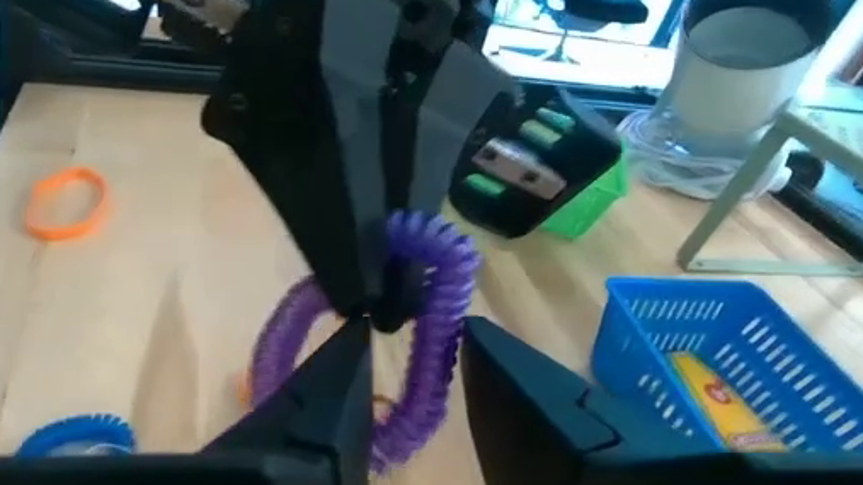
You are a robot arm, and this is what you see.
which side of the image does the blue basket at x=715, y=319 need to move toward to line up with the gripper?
Left.
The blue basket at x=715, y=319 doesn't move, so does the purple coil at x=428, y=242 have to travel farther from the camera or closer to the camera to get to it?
Farther.
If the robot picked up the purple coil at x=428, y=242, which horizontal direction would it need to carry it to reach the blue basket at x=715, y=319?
Right.
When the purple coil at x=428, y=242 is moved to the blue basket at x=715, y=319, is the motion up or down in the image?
Down.
